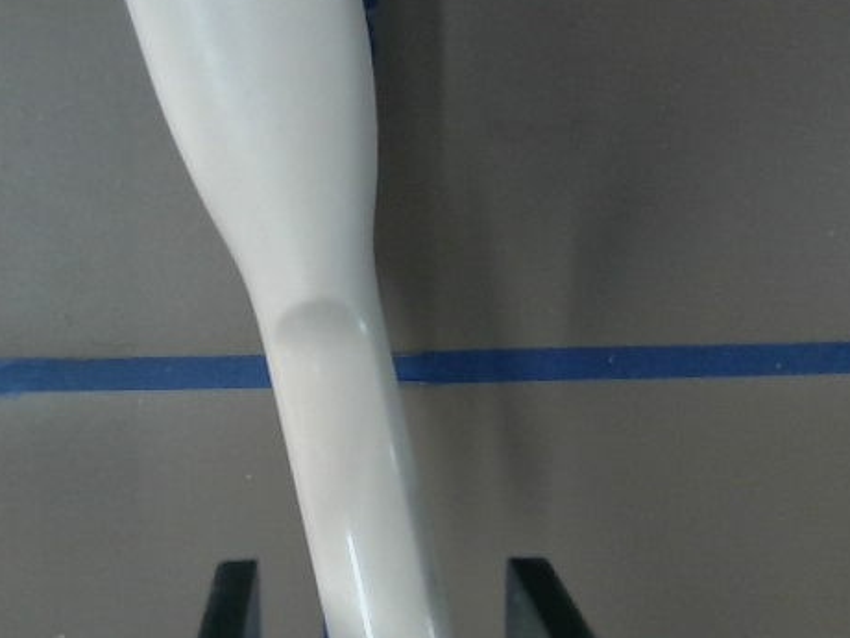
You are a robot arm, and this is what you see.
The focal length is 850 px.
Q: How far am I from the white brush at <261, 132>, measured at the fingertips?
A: 0.091m
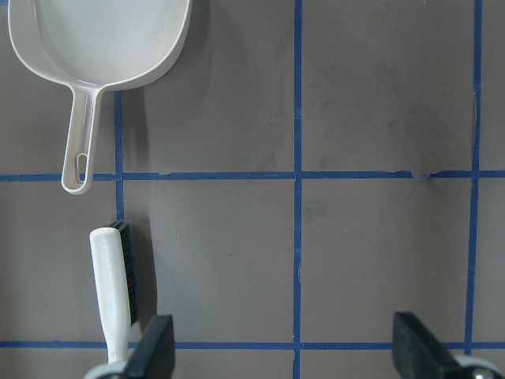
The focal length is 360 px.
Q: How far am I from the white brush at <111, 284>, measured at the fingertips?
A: 0.361m
